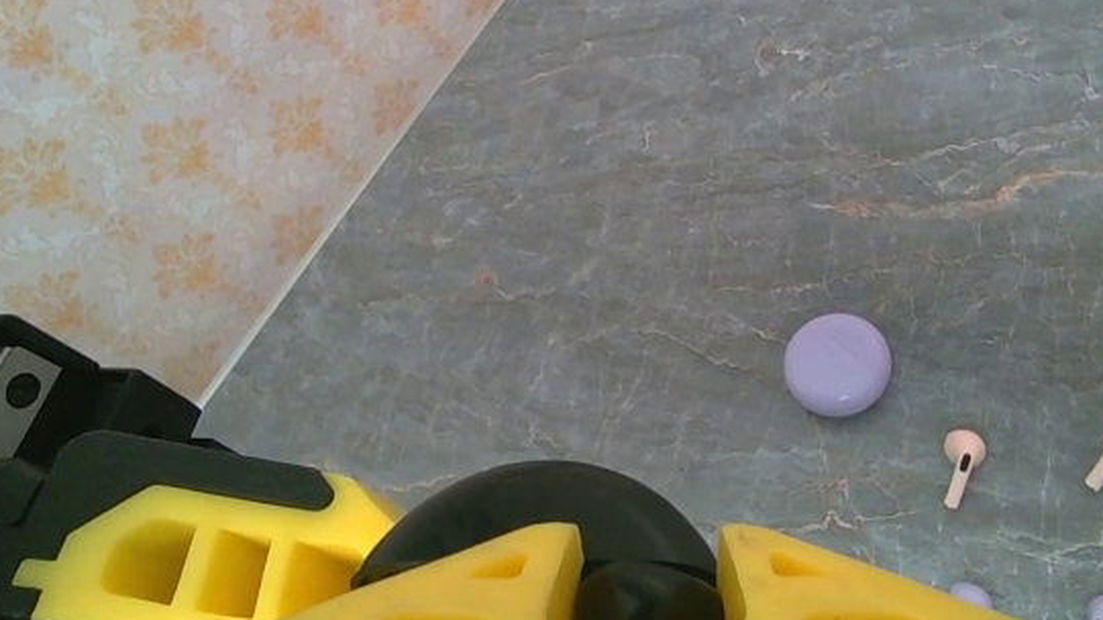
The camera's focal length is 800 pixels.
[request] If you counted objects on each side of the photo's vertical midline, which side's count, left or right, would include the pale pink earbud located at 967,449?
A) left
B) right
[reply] B
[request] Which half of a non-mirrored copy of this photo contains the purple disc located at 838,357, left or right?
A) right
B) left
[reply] A
